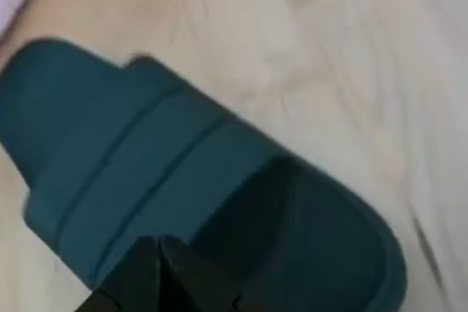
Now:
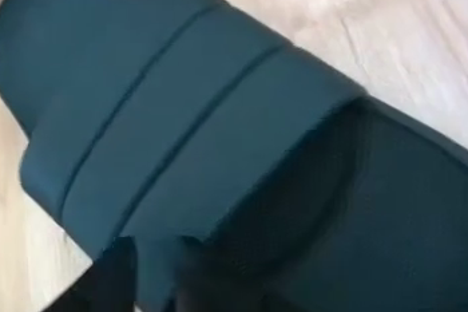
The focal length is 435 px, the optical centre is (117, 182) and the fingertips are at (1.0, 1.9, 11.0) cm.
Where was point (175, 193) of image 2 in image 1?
[149, 226]
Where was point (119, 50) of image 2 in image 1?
[108, 117]
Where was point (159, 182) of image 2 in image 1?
[137, 218]
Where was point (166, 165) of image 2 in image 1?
[142, 205]
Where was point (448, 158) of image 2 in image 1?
[344, 202]
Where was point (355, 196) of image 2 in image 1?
[283, 231]
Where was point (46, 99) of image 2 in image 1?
[42, 152]
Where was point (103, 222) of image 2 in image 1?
[92, 250]
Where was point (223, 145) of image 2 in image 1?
[185, 191]
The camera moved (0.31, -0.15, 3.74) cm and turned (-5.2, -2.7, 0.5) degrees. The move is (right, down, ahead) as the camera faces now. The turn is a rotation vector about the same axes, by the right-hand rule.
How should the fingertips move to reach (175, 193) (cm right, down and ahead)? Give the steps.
Match in image 1: (149, 226)
Lens distortion: small
Corrected for the turn = (149, 226) rotated by (5.2, 2.7, -0.5) degrees = (170, 186)
Shift in y = 186 - 193 = -7 px, too small to triangulate
Depth ≈ 11.1 cm
Right of the camera = (x - centre x) × depth / focal length = (175 - 117) × 11.1 / 435 = 1.5 cm
Down from the camera = (y - centre y) × depth / focal length = (193 - 182) × 11.1 / 435 = 0.3 cm
From the fingertips = (right, down, depth) - fingertips = (1.5, 0.3, 11.1) - (1.0, 1.9, 11.0) = (0.5, -1.6, 0.1) cm
Between the fingers? maybe
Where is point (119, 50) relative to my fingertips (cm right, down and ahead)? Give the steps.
Match in image 1: (108, 117)
Lens distortion: small
Corrected for the turn = (108, 117) rotated by (5.2, 2.7, -0.5) degrees = (128, 76)
Shift in y = 76 - 50 = 26 px
Pixels from centre = 76 - 182 = -106 px
Depth = (focal length × move down - pixels from centre × move ahead) / shift = (435 × (-0.15) - (-106) × 3.74) / 26 = (-65.25 - (-396.44)) / 26 = 331.19 / 26 = 12.7 cm
Right of the camera = (x - centre x) × depth / focal length = (119 - 117) × 12.7 / 435 = 0.1 cm
Down from the camera = (y - centre y) × depth / focal length = (50 - 182) × 12.7 / 435 = -3.9 cm
From the fingertips = (right, down, depth) - fingertips = (0.1, -3.9, 12.7) - (1.0, 1.9, 11.0) = (-0.9, -5.8, 1.7) cm
Between the fingers? no
